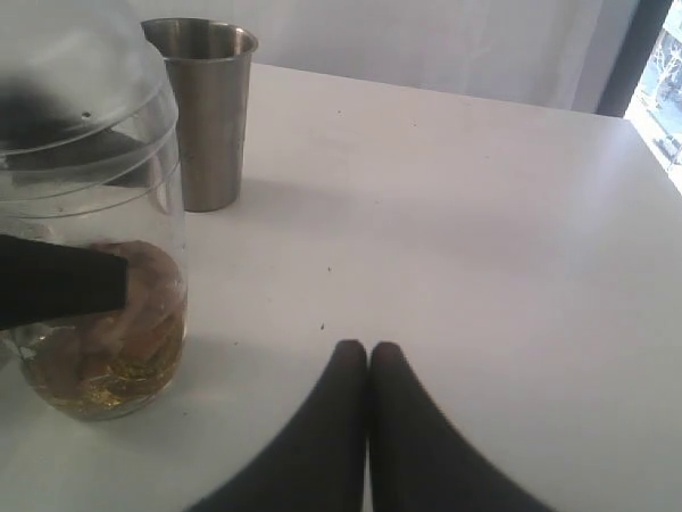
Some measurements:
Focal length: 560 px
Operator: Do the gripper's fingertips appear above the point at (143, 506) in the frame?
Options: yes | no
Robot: yes
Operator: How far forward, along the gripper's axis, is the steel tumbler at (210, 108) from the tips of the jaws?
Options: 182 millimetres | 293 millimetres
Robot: 293 millimetres
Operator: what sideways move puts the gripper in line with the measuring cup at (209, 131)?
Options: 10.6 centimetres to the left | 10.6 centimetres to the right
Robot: 10.6 centimetres to the left
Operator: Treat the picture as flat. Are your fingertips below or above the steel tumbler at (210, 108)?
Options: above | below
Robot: below
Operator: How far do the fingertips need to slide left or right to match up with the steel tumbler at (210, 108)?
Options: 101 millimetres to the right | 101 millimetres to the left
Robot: 101 millimetres to the left
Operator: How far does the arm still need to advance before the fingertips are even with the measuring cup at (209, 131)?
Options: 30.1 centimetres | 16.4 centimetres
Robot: 30.1 centimetres
